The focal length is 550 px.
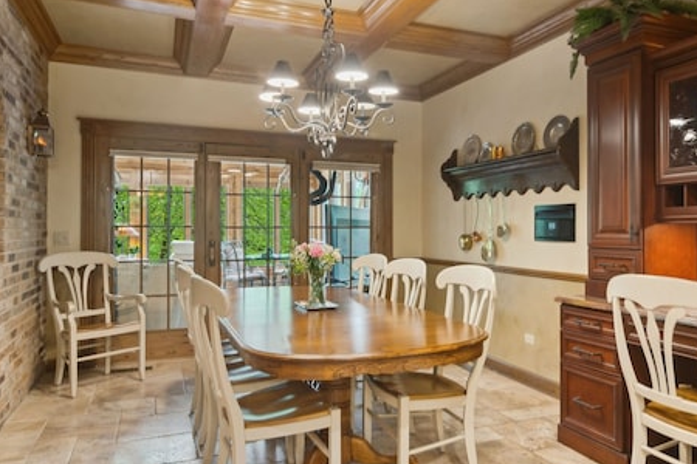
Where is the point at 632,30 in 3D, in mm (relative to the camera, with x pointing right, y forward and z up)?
(1477, 2727, 1051)

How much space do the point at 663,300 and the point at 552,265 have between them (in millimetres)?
1951

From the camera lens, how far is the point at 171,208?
17.5 feet

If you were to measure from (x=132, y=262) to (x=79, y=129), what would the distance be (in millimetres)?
1260

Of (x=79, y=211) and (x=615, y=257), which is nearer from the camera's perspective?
(x=615, y=257)

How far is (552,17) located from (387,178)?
2575 millimetres

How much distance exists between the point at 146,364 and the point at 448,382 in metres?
3.25

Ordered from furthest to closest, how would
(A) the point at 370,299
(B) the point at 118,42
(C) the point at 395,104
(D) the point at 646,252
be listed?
(C) the point at 395,104
(B) the point at 118,42
(A) the point at 370,299
(D) the point at 646,252

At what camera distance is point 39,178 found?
4.65 m

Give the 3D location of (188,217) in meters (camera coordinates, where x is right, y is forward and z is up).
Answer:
(-1.52, 5.39, 0.14)

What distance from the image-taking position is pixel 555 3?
11.8 ft

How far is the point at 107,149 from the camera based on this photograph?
5085 mm

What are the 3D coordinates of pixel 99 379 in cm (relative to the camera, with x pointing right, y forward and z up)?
(-197, 457, -118)

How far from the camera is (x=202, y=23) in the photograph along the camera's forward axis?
387cm

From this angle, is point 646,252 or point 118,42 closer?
point 646,252

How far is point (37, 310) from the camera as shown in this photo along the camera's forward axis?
460cm

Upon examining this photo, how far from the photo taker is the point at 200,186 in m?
5.38

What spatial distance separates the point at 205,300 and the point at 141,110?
3547 mm

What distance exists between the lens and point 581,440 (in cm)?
289

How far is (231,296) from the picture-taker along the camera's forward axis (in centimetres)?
381

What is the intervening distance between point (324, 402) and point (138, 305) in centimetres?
262

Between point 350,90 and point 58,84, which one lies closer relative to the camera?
point 350,90

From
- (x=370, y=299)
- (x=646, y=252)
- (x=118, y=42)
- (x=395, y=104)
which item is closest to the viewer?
(x=646, y=252)
